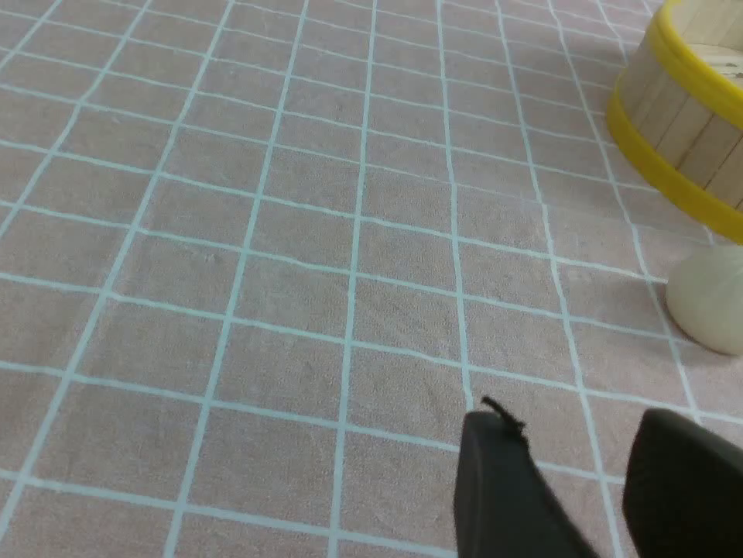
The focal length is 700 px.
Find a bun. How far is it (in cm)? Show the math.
Location: (731, 300)
Edges: (728, 244), (728, 353)
Size in pixels = 353 - 244 = 109 px
Actual size: about 4.8 cm
Depth = focal length * actual size / size in pixels = 700 * 4.8 / 109 = 30.8 cm
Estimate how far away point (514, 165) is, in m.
0.389
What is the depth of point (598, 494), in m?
0.247
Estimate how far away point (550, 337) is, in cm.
29.8
